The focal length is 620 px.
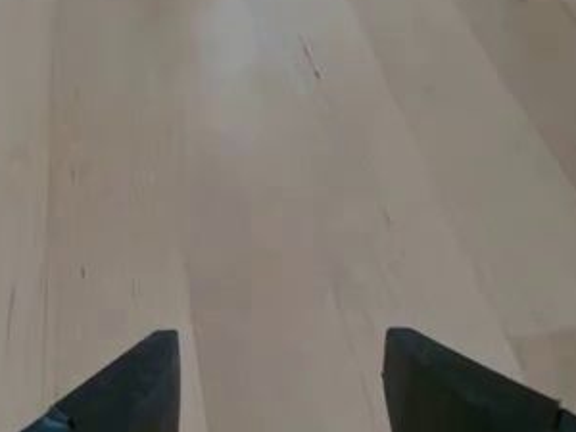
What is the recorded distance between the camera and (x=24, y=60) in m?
0.277

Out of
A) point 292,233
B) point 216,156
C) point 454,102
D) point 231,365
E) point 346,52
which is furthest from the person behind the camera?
point 346,52

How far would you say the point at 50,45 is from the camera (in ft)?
0.934

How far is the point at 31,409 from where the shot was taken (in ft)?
0.568

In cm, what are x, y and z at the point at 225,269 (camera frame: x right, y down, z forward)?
(-2.1, 1.8, 20.7)

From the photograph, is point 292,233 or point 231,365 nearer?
point 231,365

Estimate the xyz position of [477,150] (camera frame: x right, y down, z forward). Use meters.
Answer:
(0.070, -0.024, 0.245)

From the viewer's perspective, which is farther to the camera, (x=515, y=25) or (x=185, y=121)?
(x=515, y=25)

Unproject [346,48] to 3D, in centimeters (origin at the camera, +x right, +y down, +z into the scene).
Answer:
(2.5, -7.3, 28.4)

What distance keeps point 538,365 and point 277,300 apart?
0.260 feet

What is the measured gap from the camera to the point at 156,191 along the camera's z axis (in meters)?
0.229

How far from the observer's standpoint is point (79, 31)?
29.1cm

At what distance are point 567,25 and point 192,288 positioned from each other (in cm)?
20.9

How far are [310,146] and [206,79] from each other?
59 millimetres

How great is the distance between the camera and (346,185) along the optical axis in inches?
9.16

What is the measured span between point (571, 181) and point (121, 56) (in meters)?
0.190

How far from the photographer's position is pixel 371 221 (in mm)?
222

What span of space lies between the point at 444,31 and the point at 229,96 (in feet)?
0.338

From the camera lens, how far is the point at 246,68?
27.5 centimetres

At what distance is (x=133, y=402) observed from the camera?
7.4cm

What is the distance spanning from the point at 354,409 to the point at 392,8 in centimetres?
19.9

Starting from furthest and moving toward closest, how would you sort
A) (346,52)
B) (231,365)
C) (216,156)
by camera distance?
(346,52) > (216,156) > (231,365)
